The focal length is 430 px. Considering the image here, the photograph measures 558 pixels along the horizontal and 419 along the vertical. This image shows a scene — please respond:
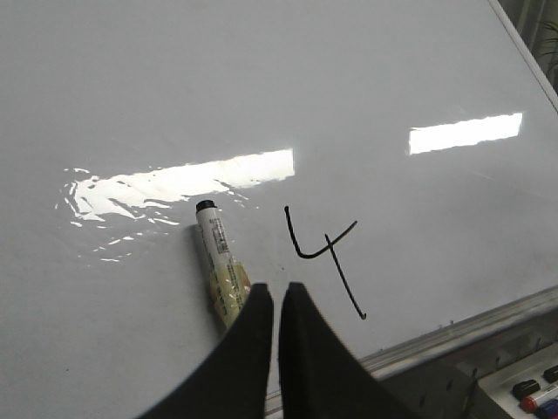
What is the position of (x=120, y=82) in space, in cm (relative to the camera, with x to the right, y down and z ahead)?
(-12.7, -8.8, 34.7)

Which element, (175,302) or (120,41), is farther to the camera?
(120,41)

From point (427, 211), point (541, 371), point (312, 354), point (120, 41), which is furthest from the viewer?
point (541, 371)

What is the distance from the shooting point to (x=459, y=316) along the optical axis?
37.4 centimetres

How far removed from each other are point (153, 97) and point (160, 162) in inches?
2.33

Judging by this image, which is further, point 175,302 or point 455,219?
point 455,219

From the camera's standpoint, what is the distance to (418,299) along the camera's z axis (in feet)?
1.202

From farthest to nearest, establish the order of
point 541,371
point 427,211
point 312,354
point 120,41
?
point 541,371
point 427,211
point 120,41
point 312,354

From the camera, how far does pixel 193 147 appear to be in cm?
34.8

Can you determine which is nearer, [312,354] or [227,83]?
[312,354]

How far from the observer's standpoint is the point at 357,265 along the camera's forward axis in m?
0.359

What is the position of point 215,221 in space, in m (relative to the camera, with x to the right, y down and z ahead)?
(-0.045, 0.021, 0.304)

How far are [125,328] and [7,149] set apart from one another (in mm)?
146

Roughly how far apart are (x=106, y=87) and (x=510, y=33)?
53.4 cm

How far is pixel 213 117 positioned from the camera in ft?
1.200

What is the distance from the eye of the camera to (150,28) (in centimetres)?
37.7

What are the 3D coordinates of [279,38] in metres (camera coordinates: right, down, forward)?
(0.000, -0.153, 0.430)

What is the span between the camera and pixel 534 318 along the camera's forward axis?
39.9 cm

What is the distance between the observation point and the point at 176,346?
11.21 inches

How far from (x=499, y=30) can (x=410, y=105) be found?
23.6 centimetres

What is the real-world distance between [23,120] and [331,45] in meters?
0.297

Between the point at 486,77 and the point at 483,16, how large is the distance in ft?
0.365

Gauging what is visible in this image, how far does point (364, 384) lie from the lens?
2.79 inches
